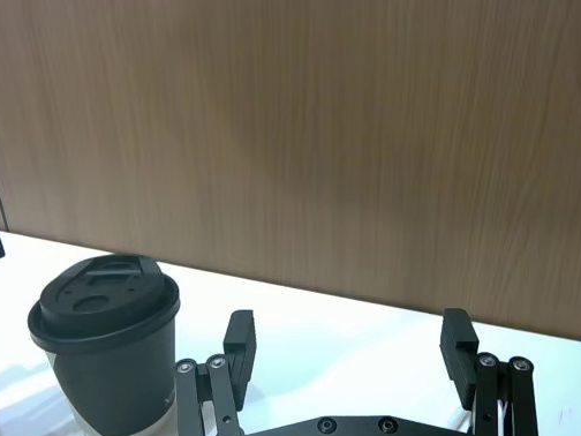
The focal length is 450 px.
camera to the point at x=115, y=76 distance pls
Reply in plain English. Somewhere near 48.7 cm.
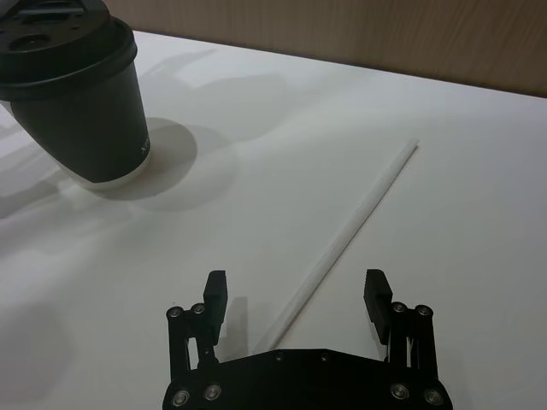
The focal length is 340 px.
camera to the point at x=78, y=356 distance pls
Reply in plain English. Somewhere near 17.8 cm.
